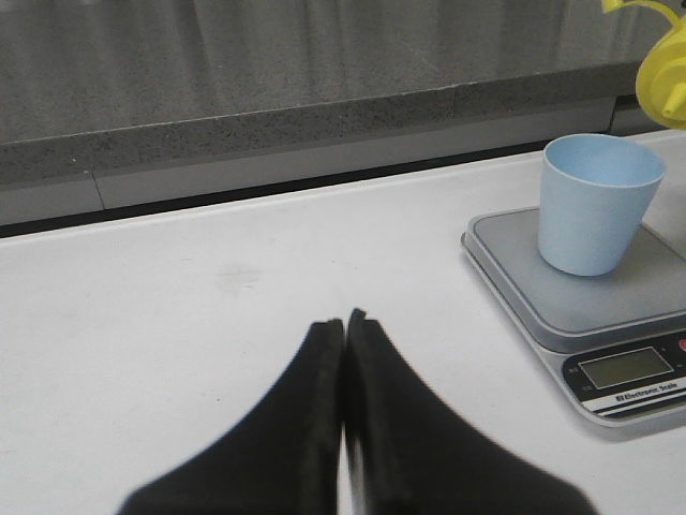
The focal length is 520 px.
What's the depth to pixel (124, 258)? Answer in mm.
around 491 millimetres

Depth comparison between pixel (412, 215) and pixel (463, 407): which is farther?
pixel (412, 215)

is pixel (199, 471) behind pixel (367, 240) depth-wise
no

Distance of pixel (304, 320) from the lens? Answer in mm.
around 412 millimetres

